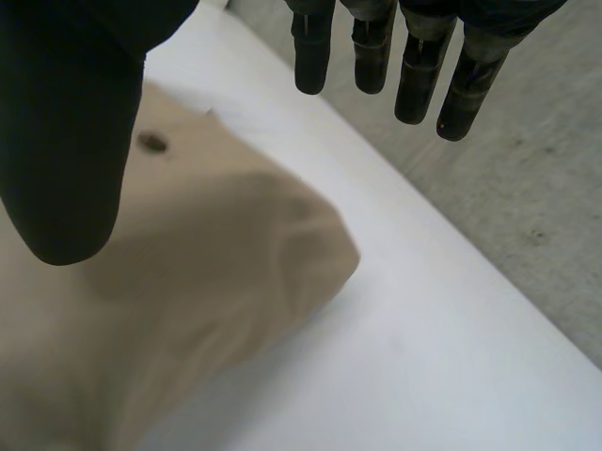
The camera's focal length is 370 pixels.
closer to camera (the point at (x=568, y=290) vs the point at (x=423, y=295)) = point at (x=423, y=295)
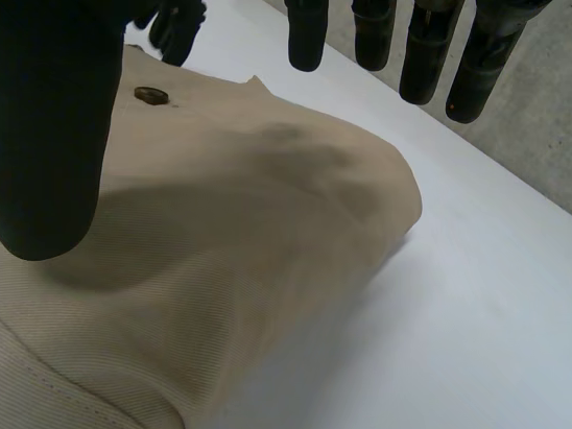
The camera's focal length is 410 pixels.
closer to camera (the point at (x=525, y=237) vs the point at (x=566, y=110)) = point at (x=525, y=237)
